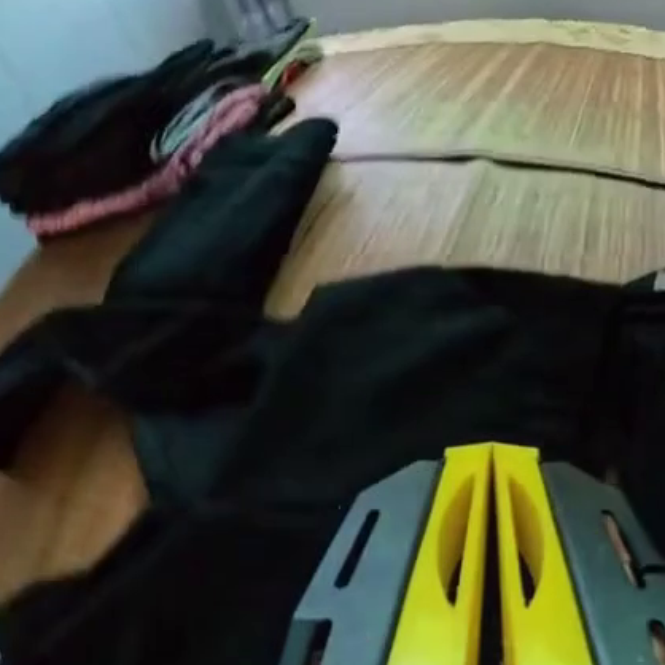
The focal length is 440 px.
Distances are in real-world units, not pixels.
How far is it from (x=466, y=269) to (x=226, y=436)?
11.59 inches

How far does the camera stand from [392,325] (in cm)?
44.9

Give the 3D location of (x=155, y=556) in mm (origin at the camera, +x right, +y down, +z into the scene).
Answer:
(-172, 181, 365)

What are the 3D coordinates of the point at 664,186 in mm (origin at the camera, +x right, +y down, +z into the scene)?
(437, -243, 513)

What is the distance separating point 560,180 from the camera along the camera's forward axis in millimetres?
575

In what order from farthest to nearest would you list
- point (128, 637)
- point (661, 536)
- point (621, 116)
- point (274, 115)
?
1. point (274, 115)
2. point (621, 116)
3. point (128, 637)
4. point (661, 536)

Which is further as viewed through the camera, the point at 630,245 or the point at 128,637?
the point at 630,245

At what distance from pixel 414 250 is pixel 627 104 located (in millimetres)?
577

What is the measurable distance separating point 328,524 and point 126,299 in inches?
18.00

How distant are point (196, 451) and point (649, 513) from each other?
0.426 m

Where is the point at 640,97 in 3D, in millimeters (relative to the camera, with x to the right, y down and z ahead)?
(544, -522, 714)

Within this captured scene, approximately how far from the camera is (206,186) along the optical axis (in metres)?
0.733

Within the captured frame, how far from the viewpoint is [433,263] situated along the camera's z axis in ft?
1.749

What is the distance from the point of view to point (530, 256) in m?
0.491

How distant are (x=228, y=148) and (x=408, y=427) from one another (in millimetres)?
615

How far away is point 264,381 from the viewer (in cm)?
45.3

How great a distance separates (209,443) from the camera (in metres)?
0.447

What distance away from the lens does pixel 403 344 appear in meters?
0.432

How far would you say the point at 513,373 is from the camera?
374mm

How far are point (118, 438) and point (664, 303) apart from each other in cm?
63.7

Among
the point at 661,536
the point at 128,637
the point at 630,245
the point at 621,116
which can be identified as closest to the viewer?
the point at 661,536

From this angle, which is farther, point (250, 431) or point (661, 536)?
point (250, 431)

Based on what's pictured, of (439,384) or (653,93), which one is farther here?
(653,93)
